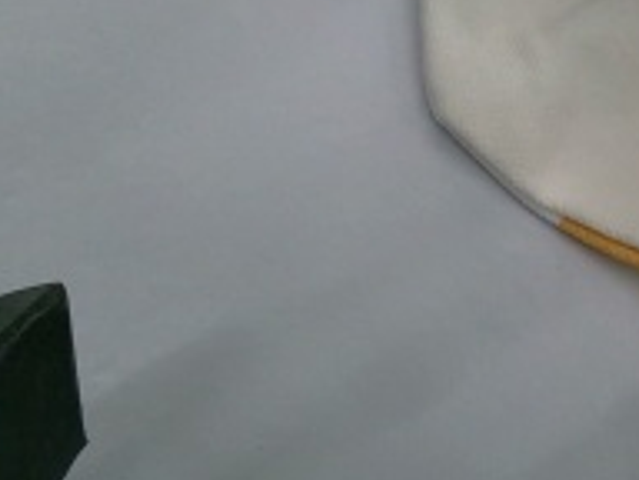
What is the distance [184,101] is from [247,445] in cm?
6.7

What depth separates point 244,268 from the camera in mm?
135

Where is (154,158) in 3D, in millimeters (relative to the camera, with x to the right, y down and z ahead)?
(-31, -16, 139)

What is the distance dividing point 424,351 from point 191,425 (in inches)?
1.74

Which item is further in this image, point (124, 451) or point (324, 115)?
point (324, 115)

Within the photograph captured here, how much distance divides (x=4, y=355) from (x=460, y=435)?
84 millimetres

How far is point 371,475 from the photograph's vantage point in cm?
12.6

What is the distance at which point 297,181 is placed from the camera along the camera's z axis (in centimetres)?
14.0

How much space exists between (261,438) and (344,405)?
1.6 centimetres

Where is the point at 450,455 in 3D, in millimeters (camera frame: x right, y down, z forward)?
(24, 39, 129)

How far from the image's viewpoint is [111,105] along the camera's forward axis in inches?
5.54

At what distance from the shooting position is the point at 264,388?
0.13 m

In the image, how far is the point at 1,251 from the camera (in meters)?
0.13

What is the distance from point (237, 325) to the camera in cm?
13.1

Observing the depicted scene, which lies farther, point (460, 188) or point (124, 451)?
point (460, 188)

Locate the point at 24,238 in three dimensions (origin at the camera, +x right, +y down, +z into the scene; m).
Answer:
(-0.054, 0.000, 0.132)

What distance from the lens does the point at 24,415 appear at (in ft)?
0.26

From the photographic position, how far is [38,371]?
0.267 ft

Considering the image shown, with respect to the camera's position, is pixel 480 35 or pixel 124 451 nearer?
pixel 124 451

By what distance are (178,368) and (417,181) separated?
58mm

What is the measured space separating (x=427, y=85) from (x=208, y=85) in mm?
44
